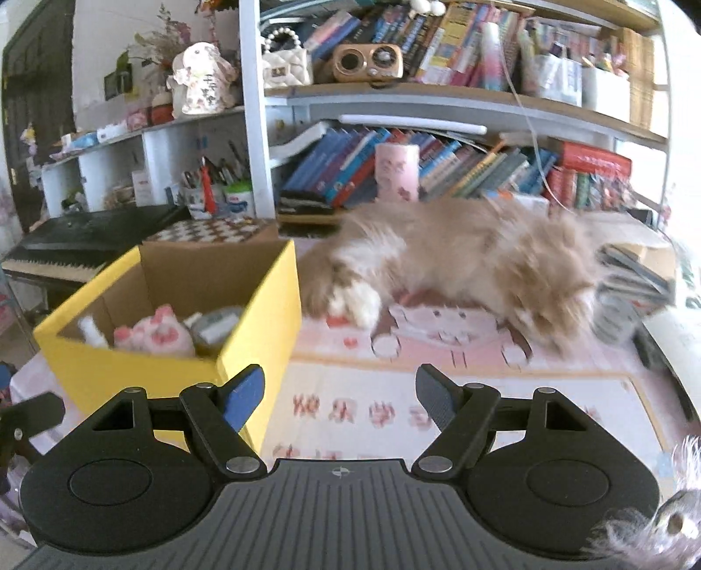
**Question:** Estimate how far from the lens the pink plush near [153, 333] is. Use cm.
**Answer:** 29.1

**Question:** Estimate the real-world distance between the surface at [363, 438] and the surface at [484, 143]. Use cm.
**Answer:** 63.0

**Question:** Is the surface at [366, 108] or the cat near [460, 267] the nearer one?
**Answer:** cat near [460, 267]

**Question:** Compute the depth of the surface at [579, 366] in camera coordinates. Use cm.
**Answer:** 31.9

**Question:** Depth to the surface at [363, 438], please. Use cm.
**Answer:** 27.3

